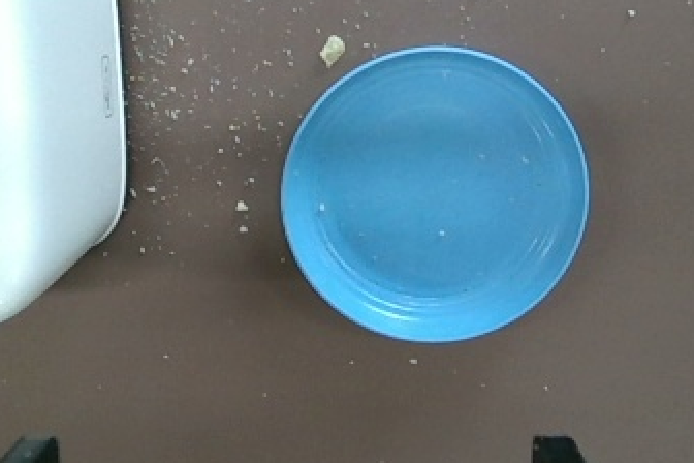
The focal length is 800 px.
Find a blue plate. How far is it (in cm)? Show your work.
Position in the image: (436, 189)
Edge pixels: (284, 194), (587, 194)
Apparent span = 587 − 284 = 303 px
True span ≈ 19.7 cm
Depth = focal length × true span / apparent span = 800 × 19.7 / 303 = 52.0 cm
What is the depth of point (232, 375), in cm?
57.4
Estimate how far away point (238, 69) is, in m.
0.52
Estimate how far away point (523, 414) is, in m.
0.58
